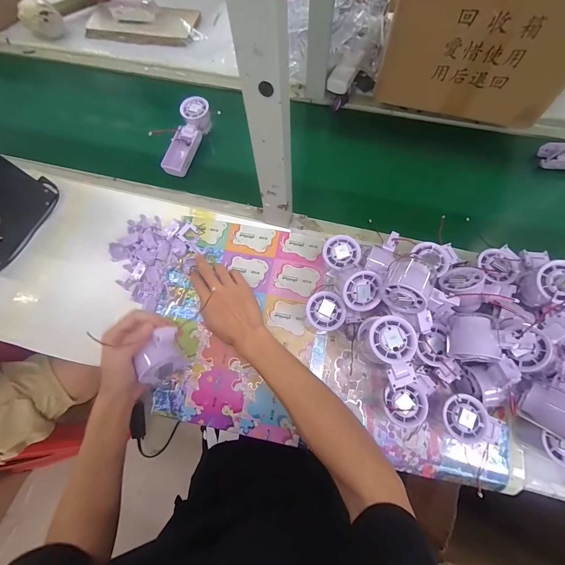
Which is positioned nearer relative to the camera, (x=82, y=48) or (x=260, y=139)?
(x=260, y=139)

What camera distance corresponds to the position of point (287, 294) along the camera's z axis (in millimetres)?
485

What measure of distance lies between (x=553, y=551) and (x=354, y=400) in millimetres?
624

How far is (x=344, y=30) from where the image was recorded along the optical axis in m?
0.606

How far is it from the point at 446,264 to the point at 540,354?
158 mm

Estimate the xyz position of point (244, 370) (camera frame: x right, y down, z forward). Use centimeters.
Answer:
(-6.0, 13.8, 44.9)

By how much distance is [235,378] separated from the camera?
44.6cm

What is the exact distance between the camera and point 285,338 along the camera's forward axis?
464 millimetres

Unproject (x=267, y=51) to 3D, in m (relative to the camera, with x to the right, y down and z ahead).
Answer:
(-0.013, -0.203, 0.252)

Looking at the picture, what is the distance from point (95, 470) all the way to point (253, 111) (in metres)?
0.455

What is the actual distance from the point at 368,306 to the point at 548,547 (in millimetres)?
719

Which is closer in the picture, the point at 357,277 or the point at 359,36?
the point at 357,277

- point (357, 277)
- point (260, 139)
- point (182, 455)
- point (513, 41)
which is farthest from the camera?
point (182, 455)

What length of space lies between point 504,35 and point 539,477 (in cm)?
66.0

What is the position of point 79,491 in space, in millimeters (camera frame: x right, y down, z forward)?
(-235, 241, 330)

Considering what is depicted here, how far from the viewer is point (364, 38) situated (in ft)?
2.012

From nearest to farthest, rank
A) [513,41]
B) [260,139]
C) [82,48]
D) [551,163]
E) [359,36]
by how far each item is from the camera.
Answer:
[260,139], [513,41], [551,163], [359,36], [82,48]

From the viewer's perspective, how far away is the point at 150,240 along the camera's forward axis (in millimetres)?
498

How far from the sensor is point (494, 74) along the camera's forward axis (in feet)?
1.627

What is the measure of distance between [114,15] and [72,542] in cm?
103.0

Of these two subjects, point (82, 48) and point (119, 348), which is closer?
point (119, 348)

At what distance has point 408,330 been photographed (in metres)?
0.359

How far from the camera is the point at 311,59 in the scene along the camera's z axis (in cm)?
56.3
